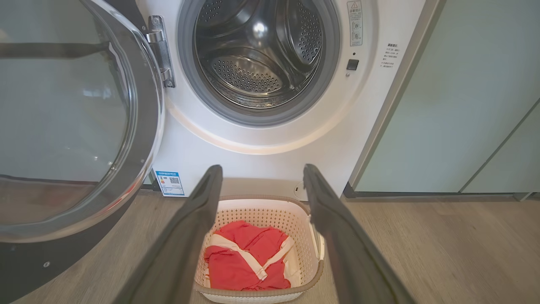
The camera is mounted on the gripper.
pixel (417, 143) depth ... 58.5 centimetres
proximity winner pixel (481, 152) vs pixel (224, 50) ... pixel (224, 50)
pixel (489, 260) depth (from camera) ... 62.3 centimetres
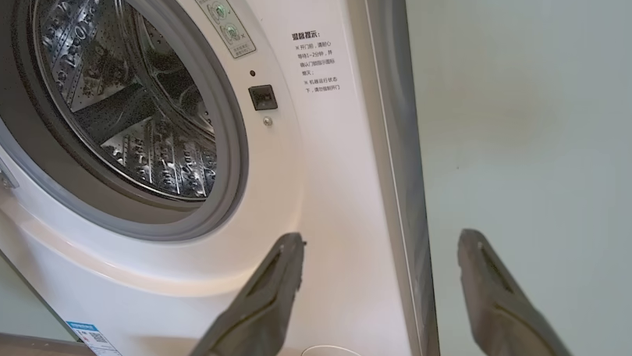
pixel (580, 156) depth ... 28.7 centimetres
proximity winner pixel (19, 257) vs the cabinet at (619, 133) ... the cabinet at (619, 133)
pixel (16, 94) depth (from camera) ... 50.9 centimetres
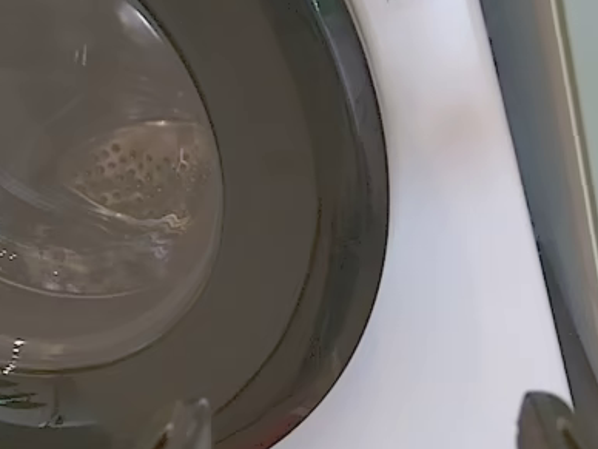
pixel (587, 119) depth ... 43.4 centimetres
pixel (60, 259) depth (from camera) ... 52.5 centimetres
